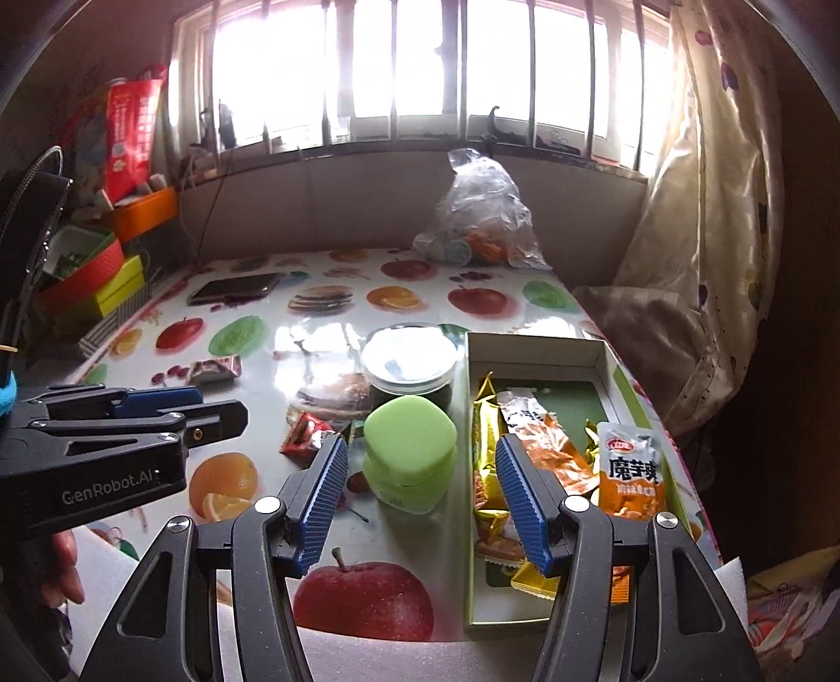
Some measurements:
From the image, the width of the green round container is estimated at five centimetres.
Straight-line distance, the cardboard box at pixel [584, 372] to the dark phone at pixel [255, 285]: forty-nine centimetres.
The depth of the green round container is seventeen centimetres.
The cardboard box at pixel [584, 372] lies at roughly thirty centimetres from the camera.
